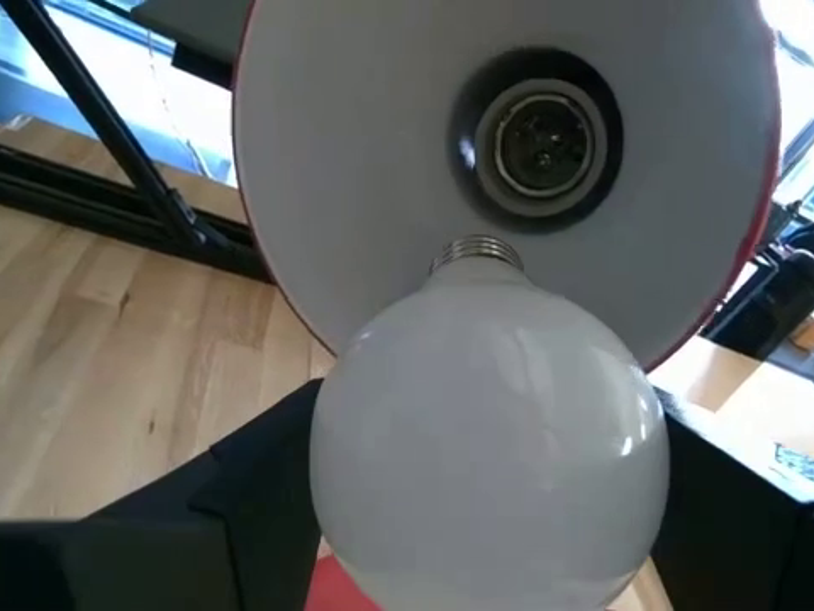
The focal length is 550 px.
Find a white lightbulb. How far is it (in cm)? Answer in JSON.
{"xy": [492, 443], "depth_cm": 7.0}
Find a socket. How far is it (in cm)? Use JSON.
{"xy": [541, 145], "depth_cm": 14.9}
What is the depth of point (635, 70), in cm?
13.9
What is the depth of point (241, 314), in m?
0.54
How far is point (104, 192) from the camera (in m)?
0.57
